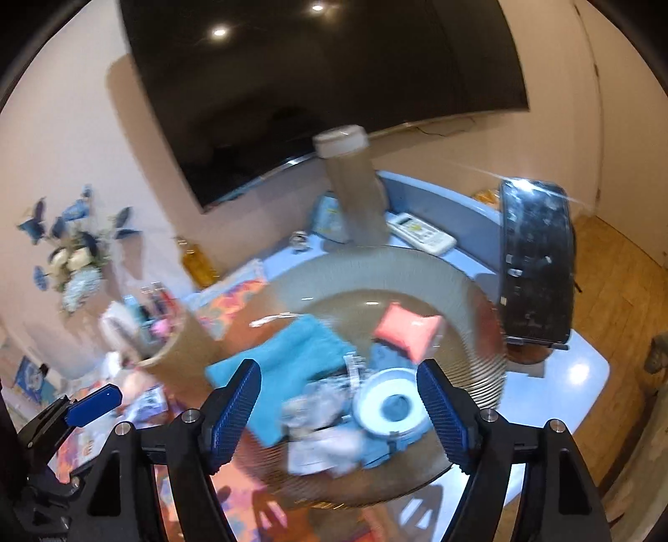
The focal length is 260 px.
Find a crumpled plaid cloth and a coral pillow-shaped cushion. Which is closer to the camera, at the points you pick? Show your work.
Crumpled plaid cloth: pixel (321, 442), depth: about 17.1 cm
Coral pillow-shaped cushion: pixel (407, 331), depth: about 25.4 cm
Depths: 17.1 < 25.4
Answer: crumpled plaid cloth
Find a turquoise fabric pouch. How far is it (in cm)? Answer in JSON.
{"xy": [292, 358], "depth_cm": 23.9}
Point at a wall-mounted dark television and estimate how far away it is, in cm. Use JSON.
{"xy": [317, 84], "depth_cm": 31.1}
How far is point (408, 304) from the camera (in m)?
0.305
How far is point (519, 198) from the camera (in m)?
0.195
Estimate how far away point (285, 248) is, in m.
0.509
